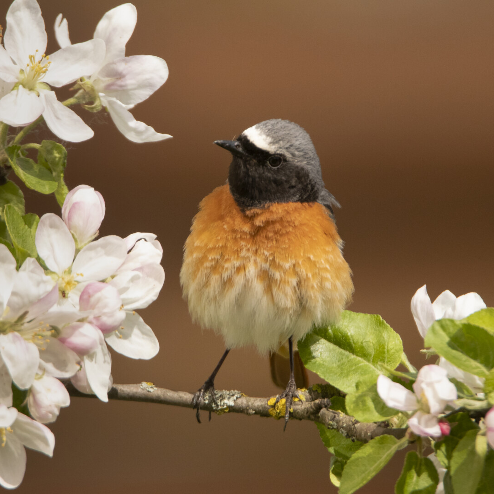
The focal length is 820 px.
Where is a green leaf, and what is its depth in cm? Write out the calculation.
Pixel: (351, 350)
Endpoints: (302, 357), (401, 344)
Apparent size = sqrt((401 - 302)^2 + (357 - 344)^2) = 100 px
Physical size: about 3.4 cm
Depth = focal length * physical size / apparent size = 820 * 3.4 / 100 = 27.9 cm
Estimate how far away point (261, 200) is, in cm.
41.1
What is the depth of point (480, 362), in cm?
23.5
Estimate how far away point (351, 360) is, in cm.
27.9
